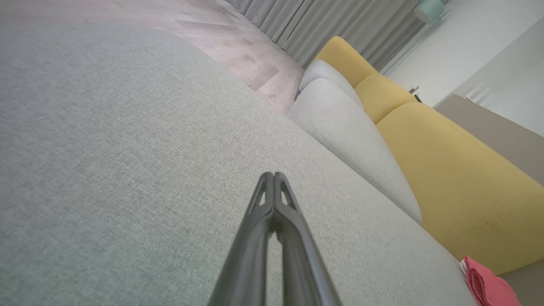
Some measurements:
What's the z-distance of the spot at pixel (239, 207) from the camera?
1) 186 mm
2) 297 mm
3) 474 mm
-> 1) 186 mm
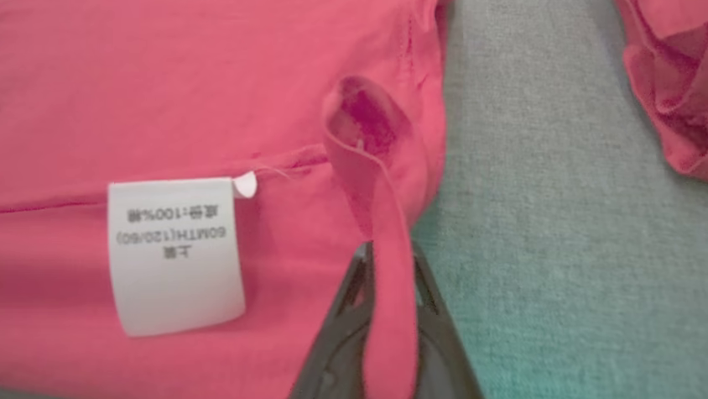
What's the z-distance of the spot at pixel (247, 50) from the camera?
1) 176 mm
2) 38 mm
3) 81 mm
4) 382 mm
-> 1) 176 mm
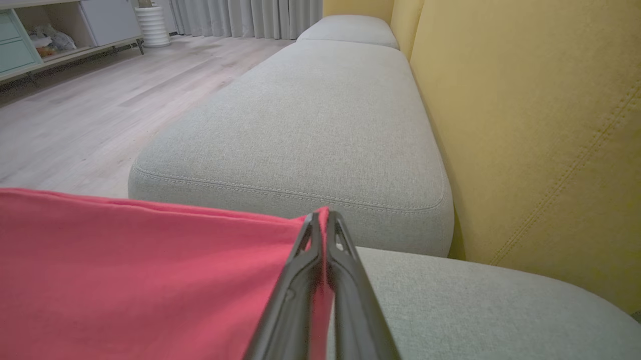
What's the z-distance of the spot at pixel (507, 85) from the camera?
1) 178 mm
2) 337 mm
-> 2) 337 mm
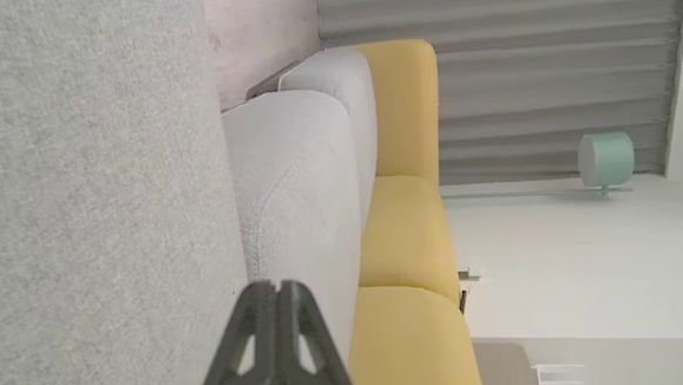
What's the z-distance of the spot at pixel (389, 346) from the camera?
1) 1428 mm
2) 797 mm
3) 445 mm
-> 1) 1428 mm
